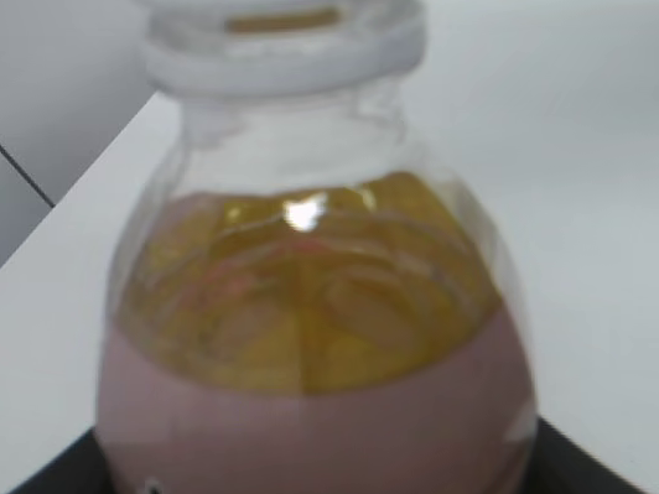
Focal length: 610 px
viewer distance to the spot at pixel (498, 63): 15.4 inches
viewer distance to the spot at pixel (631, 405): 8.9 inches
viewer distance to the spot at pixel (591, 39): 14.8 inches
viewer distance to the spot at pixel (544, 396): 9.4 inches
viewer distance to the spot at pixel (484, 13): 17.1 inches
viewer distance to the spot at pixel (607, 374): 9.3 inches
